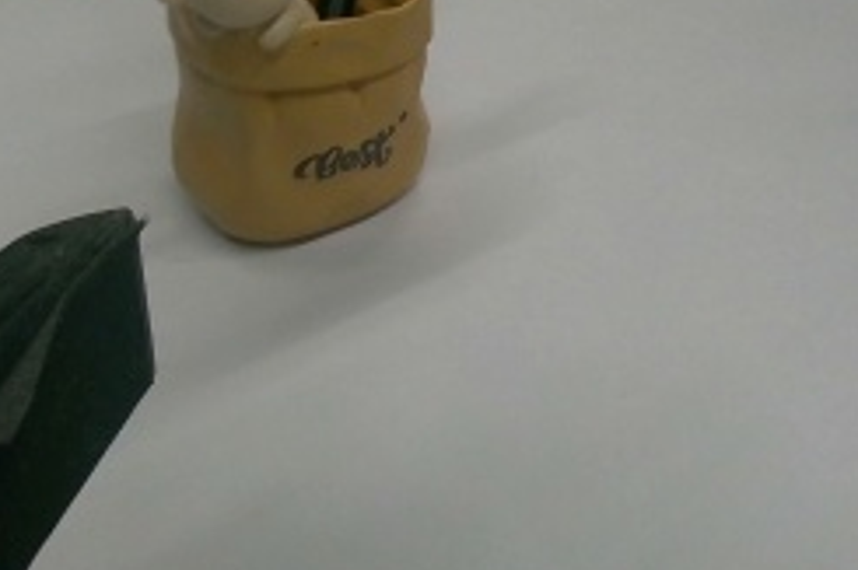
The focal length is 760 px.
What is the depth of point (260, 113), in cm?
20.9
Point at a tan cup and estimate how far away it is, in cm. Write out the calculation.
Location: (302, 120)
Edges: (182, 89), (423, 83)
Apparent span = sqrt((423 - 182)^2 + (89 - 83)^2) = 241 px
True span: about 7.1 cm
Distance = focal length * true span / apparent span = 760 * 7.1 / 241 = 22.4 cm
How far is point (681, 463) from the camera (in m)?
0.196
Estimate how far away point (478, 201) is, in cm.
26.6
